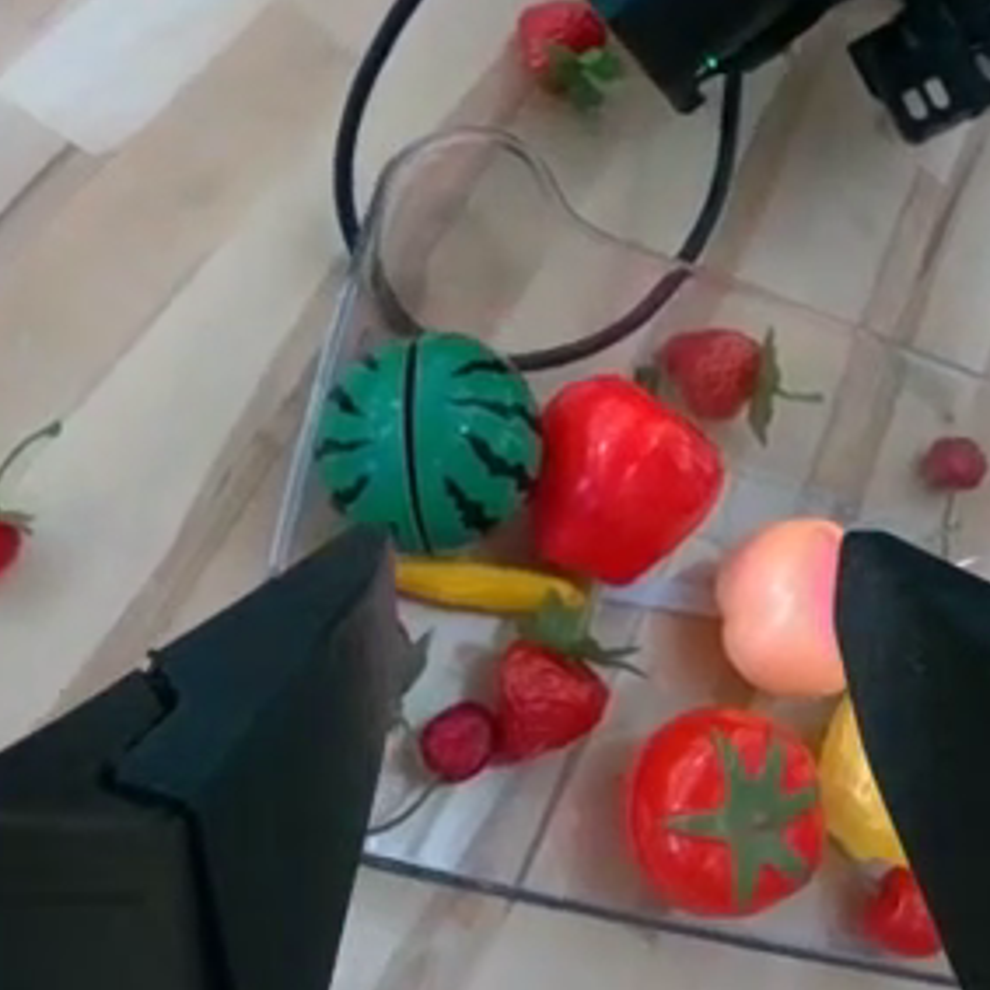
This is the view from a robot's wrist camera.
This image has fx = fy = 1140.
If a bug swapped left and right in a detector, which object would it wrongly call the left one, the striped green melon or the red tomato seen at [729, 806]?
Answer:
the red tomato
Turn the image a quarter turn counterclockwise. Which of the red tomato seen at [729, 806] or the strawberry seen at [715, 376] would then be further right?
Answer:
the red tomato
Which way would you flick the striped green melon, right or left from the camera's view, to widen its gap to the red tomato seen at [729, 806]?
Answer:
left
